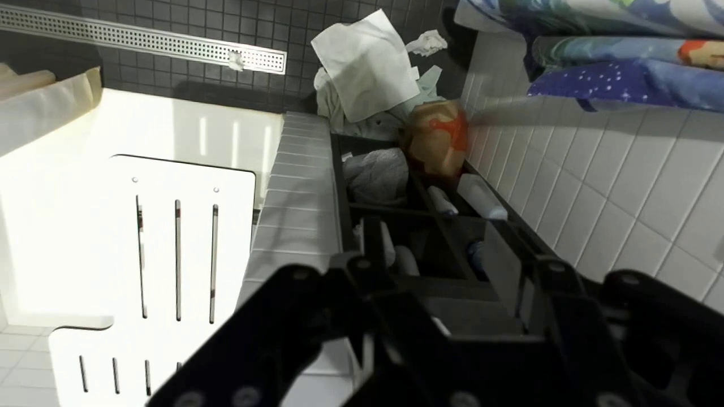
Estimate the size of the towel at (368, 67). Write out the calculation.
Real size ~ 29.9 cm
Endpoints: (348, 25), (388, 109)
Apparent size = sqrt((388 - 348)**2 + (109 - 25)**2) = 93 px
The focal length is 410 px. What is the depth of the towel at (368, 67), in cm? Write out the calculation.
Distance = focal length * real size / apparent size = 410 * 29.9 / 93 = 131.8 cm
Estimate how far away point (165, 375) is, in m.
1.271
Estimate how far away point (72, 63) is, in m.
1.322
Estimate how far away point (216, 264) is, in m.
1.118
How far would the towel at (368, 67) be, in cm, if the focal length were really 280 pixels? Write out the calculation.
Distance = focal length * real size / apparent size = 280 * 29.9 / 93 = 90.0 cm
